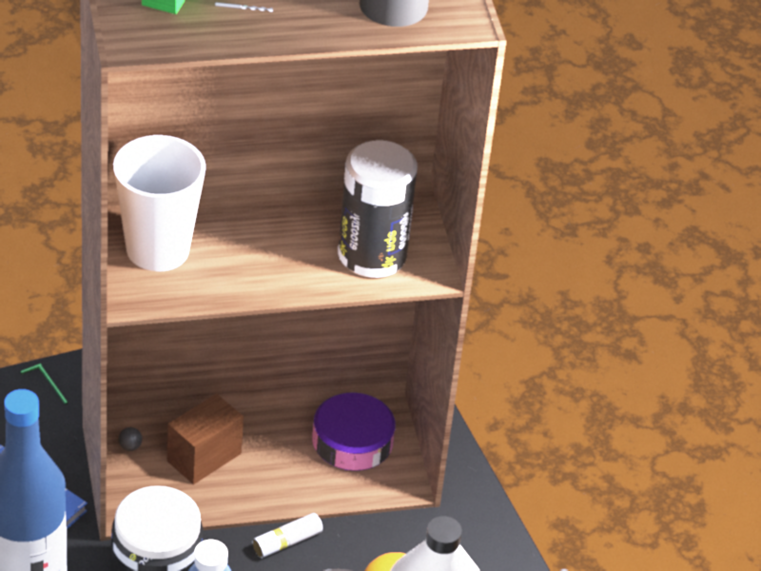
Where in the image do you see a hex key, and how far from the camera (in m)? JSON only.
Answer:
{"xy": [48, 378], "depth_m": 2.783}

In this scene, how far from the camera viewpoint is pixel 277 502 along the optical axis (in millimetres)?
2682

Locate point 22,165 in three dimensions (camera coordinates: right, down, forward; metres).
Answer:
(-0.554, -0.186, 4.065)

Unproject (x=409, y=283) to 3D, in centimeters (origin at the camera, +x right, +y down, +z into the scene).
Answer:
(2.7, -0.2, 248.5)

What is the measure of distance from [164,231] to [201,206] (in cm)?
11.8

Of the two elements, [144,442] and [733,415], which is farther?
[733,415]

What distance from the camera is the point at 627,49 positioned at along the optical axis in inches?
172.41

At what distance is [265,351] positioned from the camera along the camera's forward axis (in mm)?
2717

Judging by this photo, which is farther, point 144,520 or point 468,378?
point 468,378

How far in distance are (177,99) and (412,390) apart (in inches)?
18.86

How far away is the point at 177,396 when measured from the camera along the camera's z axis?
2.739 meters

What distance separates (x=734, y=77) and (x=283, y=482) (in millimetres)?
1864

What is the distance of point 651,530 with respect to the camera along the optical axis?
3.636 meters

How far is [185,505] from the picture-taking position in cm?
254.4

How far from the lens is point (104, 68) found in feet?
7.222

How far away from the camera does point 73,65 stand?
4.242 metres

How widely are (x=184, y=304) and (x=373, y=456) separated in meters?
0.355

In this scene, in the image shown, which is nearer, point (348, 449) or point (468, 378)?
point (348, 449)

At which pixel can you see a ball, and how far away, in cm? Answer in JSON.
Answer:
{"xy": [129, 439], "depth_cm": 269.9}
